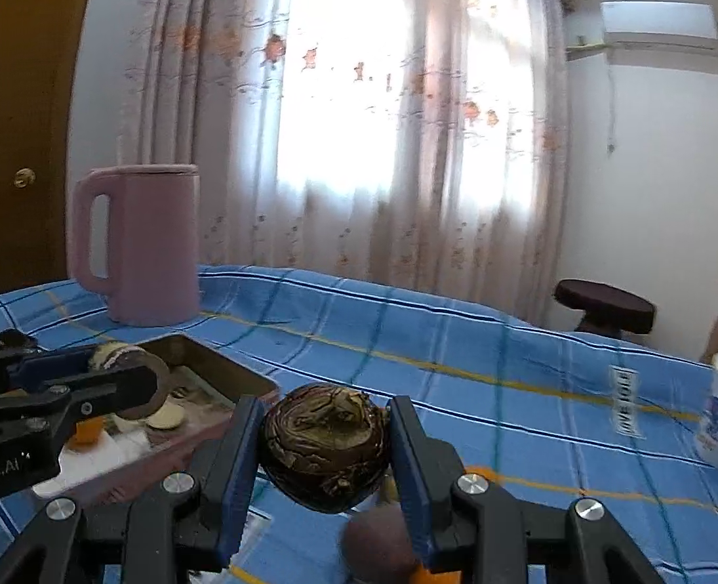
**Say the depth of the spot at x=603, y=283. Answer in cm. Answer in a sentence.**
From where the picture was taken, the spot at x=603, y=283 is about 220.5 cm away.

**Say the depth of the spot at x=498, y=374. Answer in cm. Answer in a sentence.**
From where the picture was taken, the spot at x=498, y=374 is about 42.7 cm away.

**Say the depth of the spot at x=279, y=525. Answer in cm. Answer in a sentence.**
From where the picture was taken, the spot at x=279, y=525 is about 21.1 cm away.

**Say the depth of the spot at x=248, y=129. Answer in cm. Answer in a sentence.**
From where the picture was taken, the spot at x=248, y=129 is about 111.5 cm away.

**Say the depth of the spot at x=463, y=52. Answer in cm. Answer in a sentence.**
From where the picture was taken, the spot at x=463, y=52 is about 150.3 cm away.

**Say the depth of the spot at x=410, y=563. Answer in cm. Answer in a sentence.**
From where the picture was taken, the spot at x=410, y=563 is about 16.5 cm away.

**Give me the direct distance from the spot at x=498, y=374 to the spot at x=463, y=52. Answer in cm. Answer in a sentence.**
As the crow flies, the spot at x=498, y=374 to the spot at x=463, y=52 is 159.6 cm.

